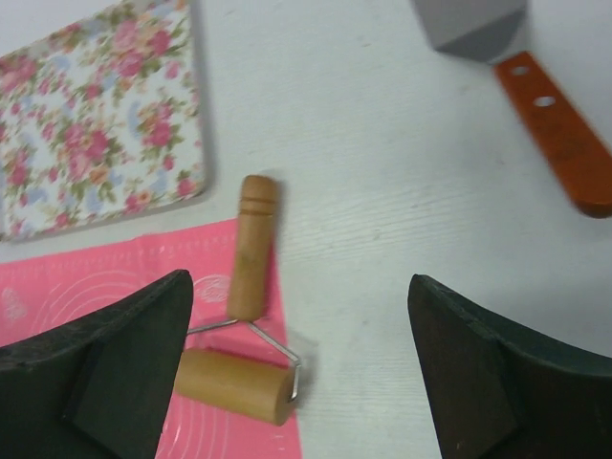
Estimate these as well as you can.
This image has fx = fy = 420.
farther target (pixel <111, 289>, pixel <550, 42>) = Pixel <111, 289>.
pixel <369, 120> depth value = 325 millimeters.
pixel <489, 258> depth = 286 millimeters.
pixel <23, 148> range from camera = 470 millimeters.
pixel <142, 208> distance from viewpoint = 396 millimeters.
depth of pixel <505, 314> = 280 millimeters.
